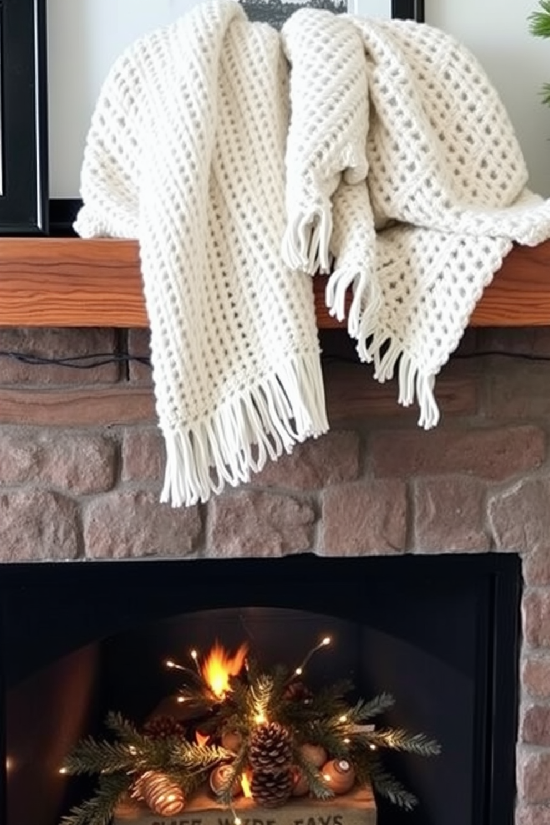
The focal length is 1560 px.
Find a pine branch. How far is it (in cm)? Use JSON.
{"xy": [101, 757], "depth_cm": 274.6}
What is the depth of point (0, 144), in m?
2.48
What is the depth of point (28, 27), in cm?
248.3
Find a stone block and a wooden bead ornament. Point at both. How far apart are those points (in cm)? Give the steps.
Stone block: pixel (458, 452), depth: about 251.6 cm
Wooden bead ornament: pixel (160, 794), depth: about 273.8 cm
Gap in the image plane: about 78.1 cm
Depth gap = 273.8 - 251.6 = 22.2 cm
Straight-line distance = sqrt(gap in the image plane^2 + depth gap^2) = sqrt(78.1^2 + 22.2^2) = 81.2 cm
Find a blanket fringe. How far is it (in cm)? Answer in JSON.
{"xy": [245, 433], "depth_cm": 227.2}
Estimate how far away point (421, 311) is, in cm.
227.2
